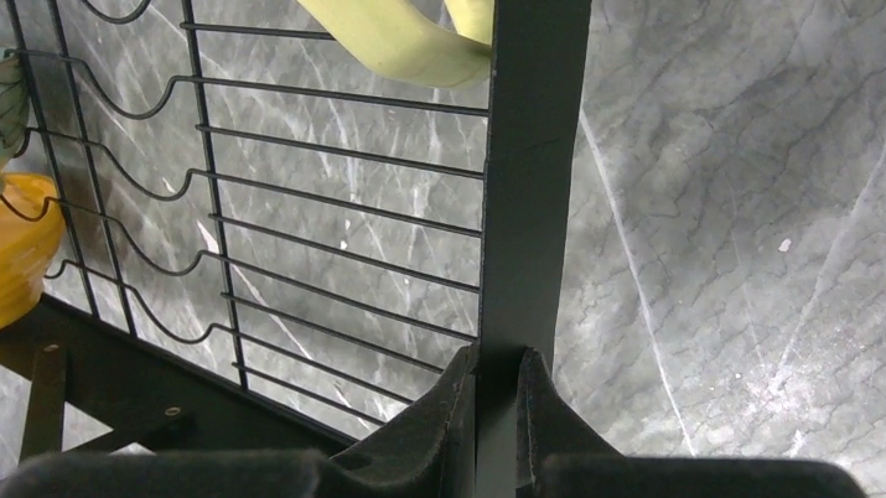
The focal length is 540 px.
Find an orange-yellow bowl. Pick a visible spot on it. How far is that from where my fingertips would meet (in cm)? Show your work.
Where the fingertips would meet: pixel (501, 362), depth ≈ 14.9 cm
Orange-yellow bowl: pixel (21, 240), depth ≈ 27.4 cm
Forward = object depth - fingertip depth = 27.4 - 14.9 = 12.5 cm
Right of the fingertips ≈ -25.3 cm
Down from the fingertips ≈ -4.6 cm
Total distance = √(forward² + right² + down²) = √(12.5² + (-25.3)² + (-4.6)²) = 28.6 cm
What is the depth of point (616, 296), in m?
0.196
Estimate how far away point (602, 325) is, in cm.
20.2
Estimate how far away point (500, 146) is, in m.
0.120
